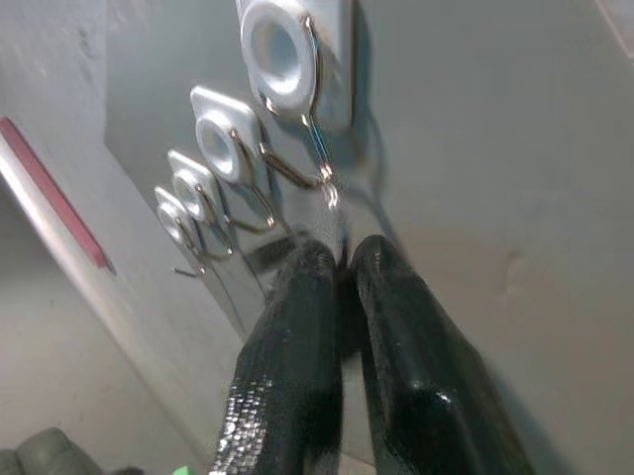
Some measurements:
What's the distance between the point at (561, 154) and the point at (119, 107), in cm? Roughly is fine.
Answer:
26 cm
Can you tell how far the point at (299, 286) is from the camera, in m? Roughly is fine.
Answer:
0.07 m
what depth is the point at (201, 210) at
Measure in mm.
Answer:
225 mm
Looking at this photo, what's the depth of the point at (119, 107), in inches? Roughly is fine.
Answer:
10 in
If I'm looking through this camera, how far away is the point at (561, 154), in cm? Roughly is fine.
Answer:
8 cm
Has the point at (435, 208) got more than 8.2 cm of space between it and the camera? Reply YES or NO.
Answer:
YES
